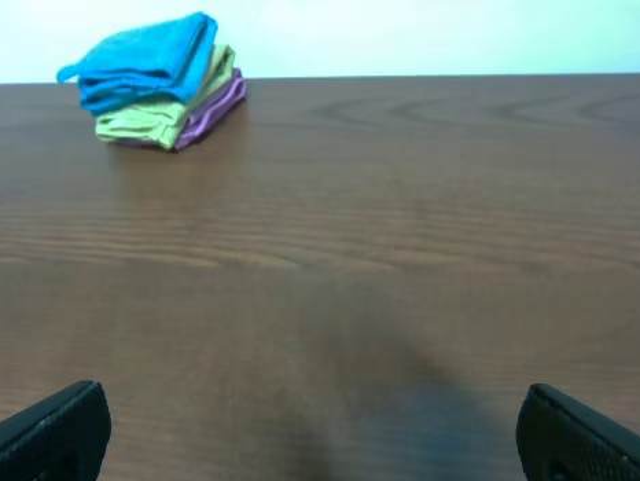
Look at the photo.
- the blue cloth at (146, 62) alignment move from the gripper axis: 154 millimeters to the left, then 45 millimeters up
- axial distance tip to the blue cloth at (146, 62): 381 millimeters
